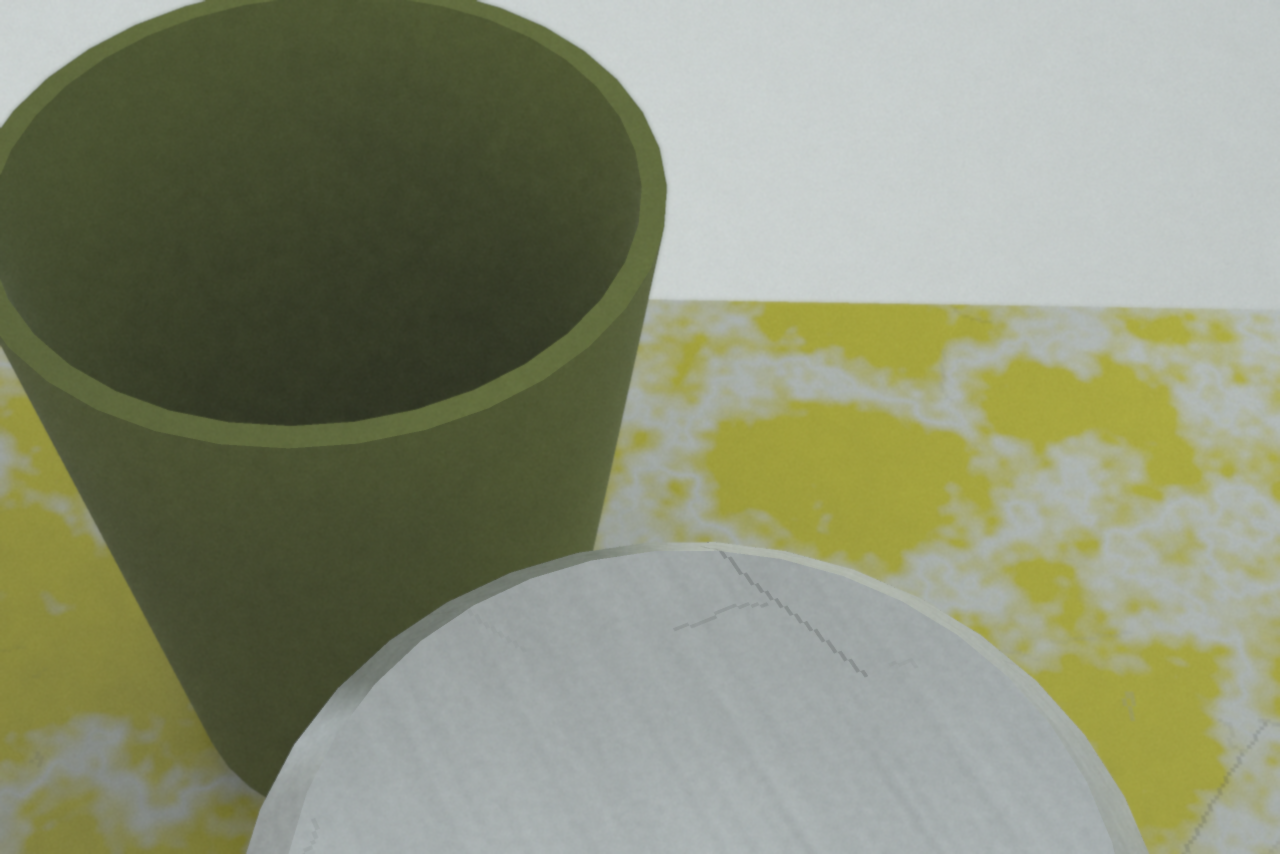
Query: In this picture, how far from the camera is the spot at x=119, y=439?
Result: Looks like 0.196 m.
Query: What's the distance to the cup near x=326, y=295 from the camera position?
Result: It's about 0.271 m away.
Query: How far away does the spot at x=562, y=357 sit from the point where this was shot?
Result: Around 0.199 m.
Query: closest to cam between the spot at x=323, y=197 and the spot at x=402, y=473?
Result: The spot at x=402, y=473.
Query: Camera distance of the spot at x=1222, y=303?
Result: I'd estimate 1.228 m.
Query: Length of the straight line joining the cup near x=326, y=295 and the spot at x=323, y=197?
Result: 0.017 m
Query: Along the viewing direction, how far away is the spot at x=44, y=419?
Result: It's 0.210 m away.
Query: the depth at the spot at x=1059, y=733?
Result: It's about 0.140 m away.
